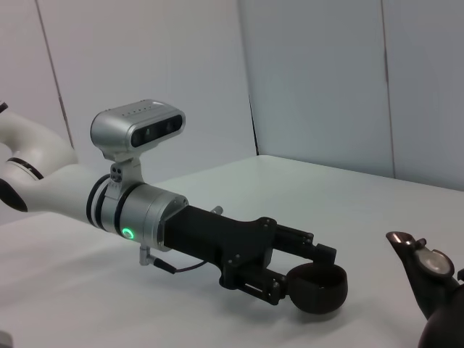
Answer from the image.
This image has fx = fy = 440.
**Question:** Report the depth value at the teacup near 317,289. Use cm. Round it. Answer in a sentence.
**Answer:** The teacup near 317,289 has a depth from the camera of 35 centimetres.

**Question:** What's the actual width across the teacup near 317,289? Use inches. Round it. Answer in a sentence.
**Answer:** Width-wise, the teacup near 317,289 comes in at 2 inches.

